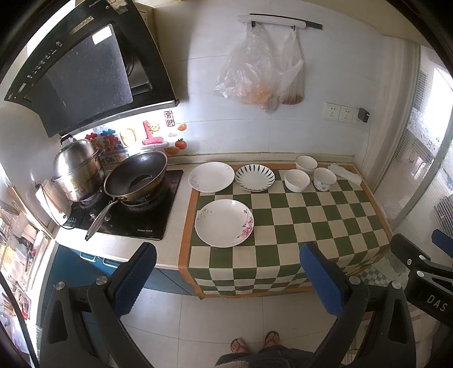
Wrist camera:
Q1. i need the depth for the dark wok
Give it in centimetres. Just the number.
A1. 74.3

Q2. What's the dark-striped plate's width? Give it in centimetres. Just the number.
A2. 18.0

